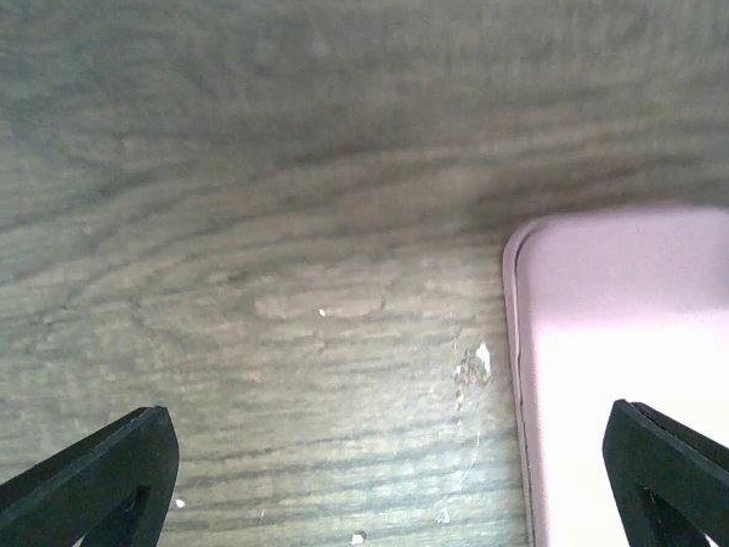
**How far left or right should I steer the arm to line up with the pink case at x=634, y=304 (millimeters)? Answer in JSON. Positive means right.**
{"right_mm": 73}

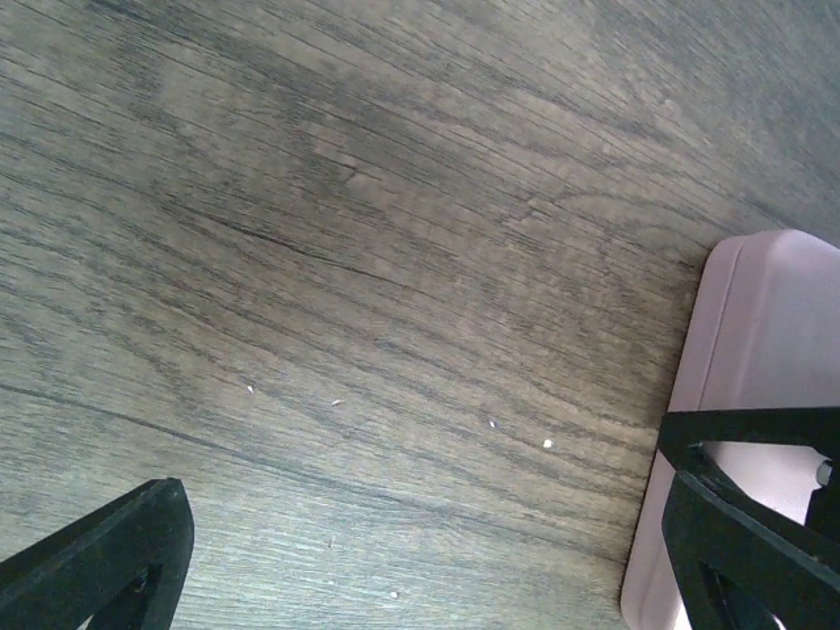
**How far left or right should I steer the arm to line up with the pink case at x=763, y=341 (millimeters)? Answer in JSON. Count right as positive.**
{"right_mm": 117}

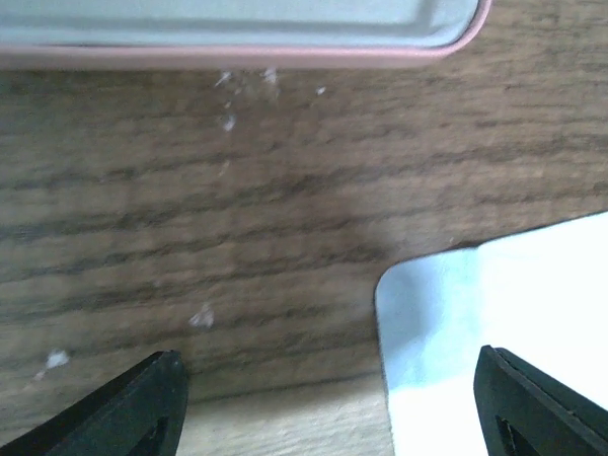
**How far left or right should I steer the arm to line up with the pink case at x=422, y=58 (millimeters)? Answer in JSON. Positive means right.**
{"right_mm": 20}

